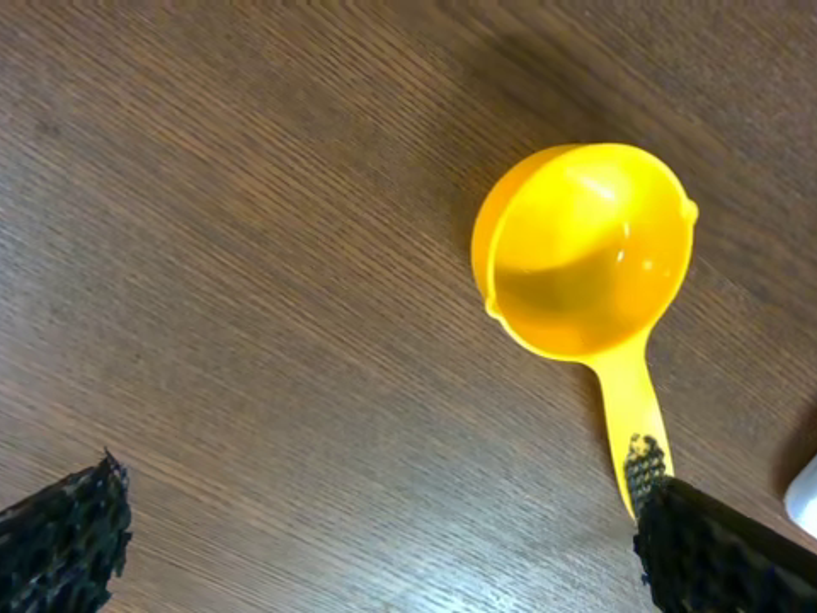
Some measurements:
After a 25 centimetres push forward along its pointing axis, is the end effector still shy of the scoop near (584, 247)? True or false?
False.
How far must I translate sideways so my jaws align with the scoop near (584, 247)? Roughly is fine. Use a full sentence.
To line the gripper up with the scoop near (584, 247), it needs to move 7 centimetres to the right.
